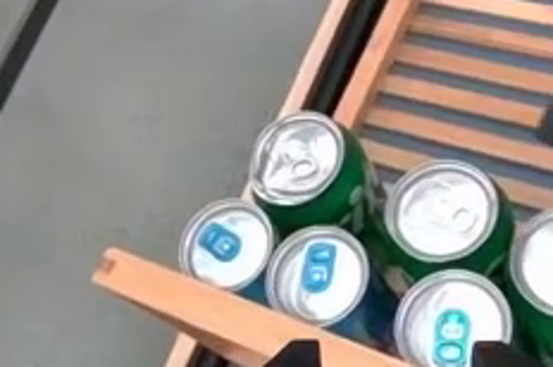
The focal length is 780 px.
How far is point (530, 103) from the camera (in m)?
0.516
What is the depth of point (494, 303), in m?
0.336
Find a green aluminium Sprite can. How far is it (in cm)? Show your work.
Pixel: (313, 184)
Edges: (251, 173), (373, 173)
Apparent size = 373 − 251 = 122 px
Real size ≈ 6.4 cm
Depth = focal length × real size ÷ apparent size = 780 × 6.4 ÷ 122 = 40.9 cm
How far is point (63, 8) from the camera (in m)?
1.941
